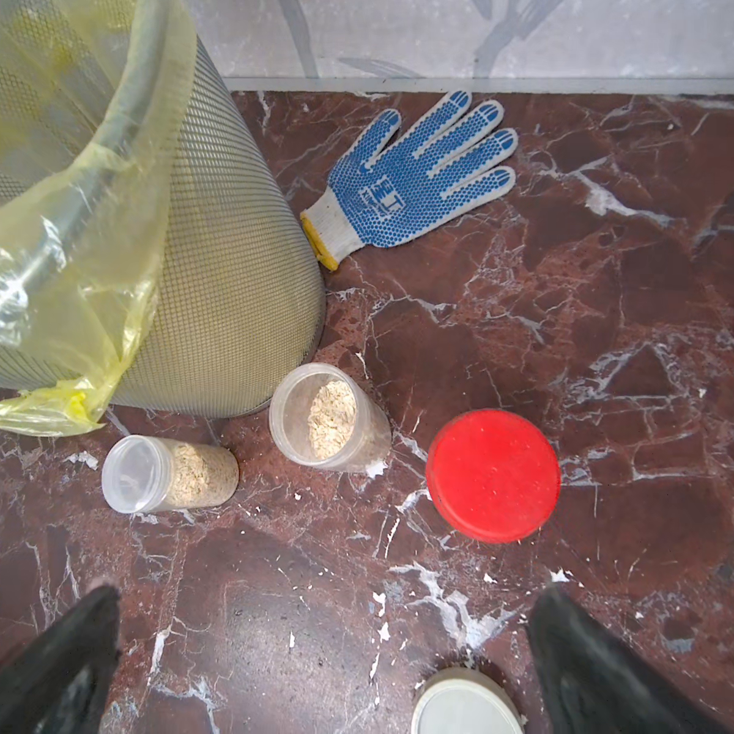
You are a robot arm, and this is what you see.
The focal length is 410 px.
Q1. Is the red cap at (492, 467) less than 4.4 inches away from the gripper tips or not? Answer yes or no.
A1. No

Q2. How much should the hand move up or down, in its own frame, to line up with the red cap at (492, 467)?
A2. Down: 2.2 inches

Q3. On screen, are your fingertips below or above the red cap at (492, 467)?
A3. Below

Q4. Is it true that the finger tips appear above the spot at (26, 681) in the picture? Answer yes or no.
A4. Yes

